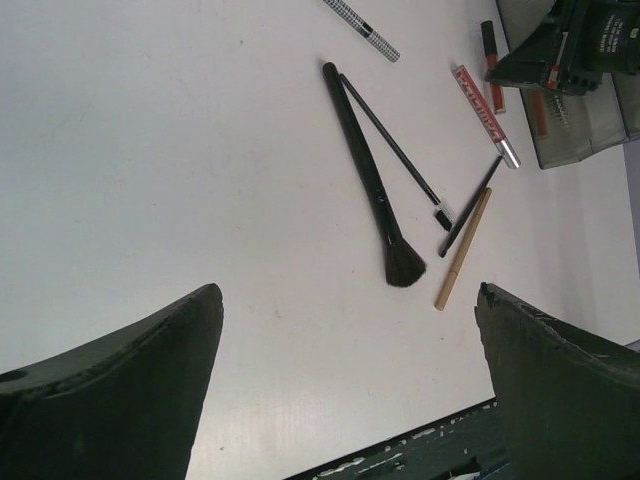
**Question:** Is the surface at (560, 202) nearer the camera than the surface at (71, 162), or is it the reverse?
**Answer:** the surface at (71, 162)

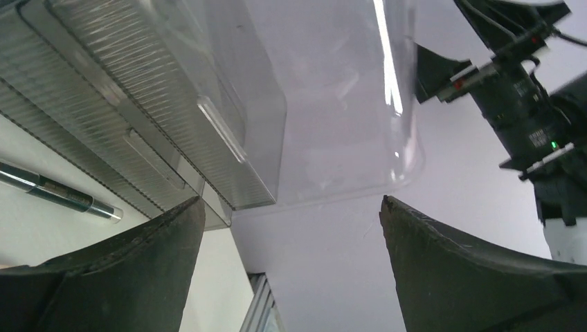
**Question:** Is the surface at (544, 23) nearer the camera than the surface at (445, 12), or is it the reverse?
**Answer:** the surface at (544, 23)

